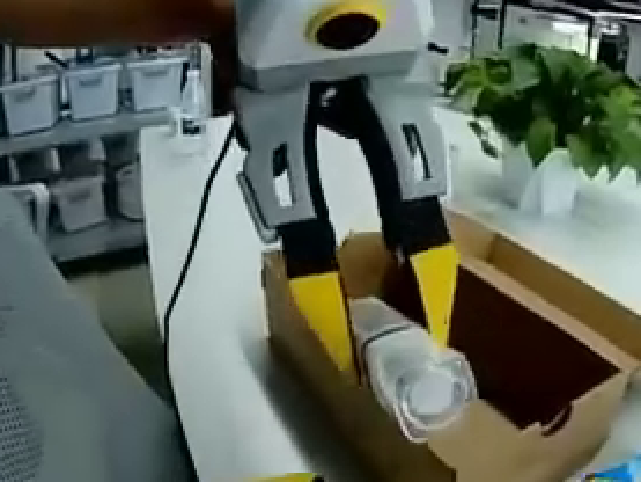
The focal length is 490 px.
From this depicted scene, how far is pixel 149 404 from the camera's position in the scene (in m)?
0.357

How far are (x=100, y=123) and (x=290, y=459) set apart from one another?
7.044ft

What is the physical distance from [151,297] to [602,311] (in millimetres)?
2038

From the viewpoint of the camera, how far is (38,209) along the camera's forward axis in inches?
59.51

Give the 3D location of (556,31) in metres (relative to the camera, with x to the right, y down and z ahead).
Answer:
(2.788, -2.675, 5.174)

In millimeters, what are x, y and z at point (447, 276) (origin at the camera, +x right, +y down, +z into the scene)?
(53, 15, 198)

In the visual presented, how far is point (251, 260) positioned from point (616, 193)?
0.803 m

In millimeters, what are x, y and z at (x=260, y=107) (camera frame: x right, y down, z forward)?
(-27, -54, 198)

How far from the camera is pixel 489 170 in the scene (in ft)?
3.469

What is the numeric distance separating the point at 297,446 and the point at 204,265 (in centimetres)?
33.6

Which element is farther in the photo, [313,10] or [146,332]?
[146,332]

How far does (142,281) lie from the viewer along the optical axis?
2.310 m

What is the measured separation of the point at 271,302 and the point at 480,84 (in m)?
0.532

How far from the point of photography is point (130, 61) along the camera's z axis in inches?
85.58

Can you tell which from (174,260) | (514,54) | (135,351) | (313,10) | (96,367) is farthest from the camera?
(135,351)

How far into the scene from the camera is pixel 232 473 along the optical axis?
32.8 cm

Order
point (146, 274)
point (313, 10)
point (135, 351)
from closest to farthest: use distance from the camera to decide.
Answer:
point (313, 10), point (135, 351), point (146, 274)

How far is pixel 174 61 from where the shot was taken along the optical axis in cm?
217.4

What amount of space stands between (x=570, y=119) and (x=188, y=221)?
63.4 cm

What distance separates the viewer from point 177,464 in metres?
0.337

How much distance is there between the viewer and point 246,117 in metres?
0.198

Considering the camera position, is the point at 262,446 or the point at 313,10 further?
the point at 262,446

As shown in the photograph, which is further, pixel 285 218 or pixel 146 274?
pixel 146 274
